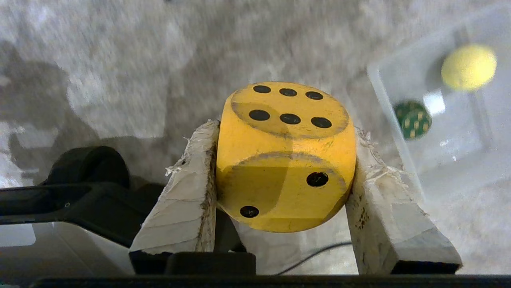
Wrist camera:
Q1. teleop here, will the dark green die at (x=412, y=119) fit between the pads at 0.07 m open? Return JSON.
A1. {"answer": true}

Q2. distance camera the tennis ball at (x=468, y=66)
I need it in m. Round it. Return JSON.
A2. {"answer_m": 0.37}

Q3. need distance the dark green die at (x=412, y=119) to the tennis ball at (x=468, y=66)
I need it in m. Round it. Return JSON.
A3. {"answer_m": 0.10}

